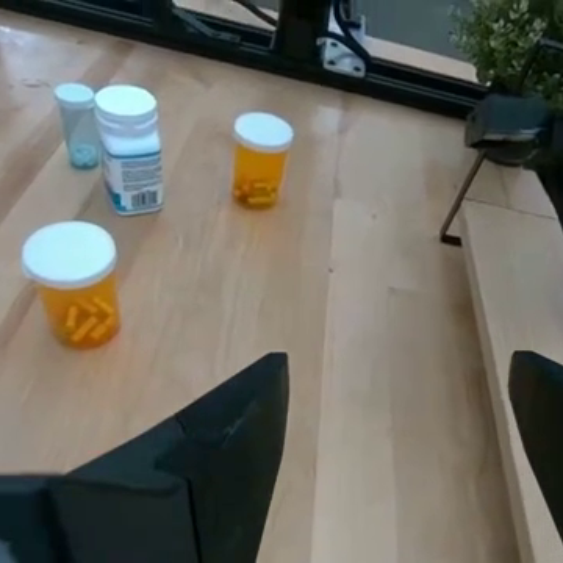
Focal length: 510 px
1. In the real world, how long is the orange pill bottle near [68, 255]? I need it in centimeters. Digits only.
7.4
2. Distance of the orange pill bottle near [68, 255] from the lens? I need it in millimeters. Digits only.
266
